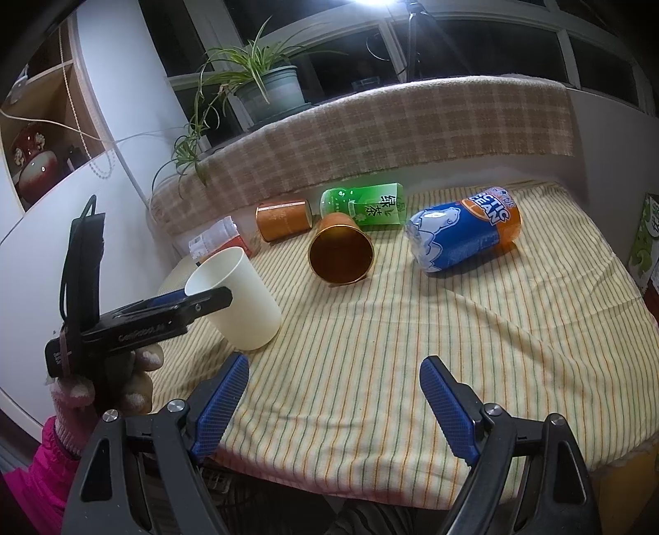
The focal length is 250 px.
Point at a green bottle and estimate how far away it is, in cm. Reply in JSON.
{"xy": [369, 205], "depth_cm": 32.6}
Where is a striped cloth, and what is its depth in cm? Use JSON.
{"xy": [545, 324], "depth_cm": 16.2}
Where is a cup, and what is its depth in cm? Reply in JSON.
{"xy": [250, 322], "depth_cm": 24.3}
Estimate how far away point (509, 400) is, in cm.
13.8
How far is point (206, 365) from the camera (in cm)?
27.4
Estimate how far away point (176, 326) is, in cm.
14.4
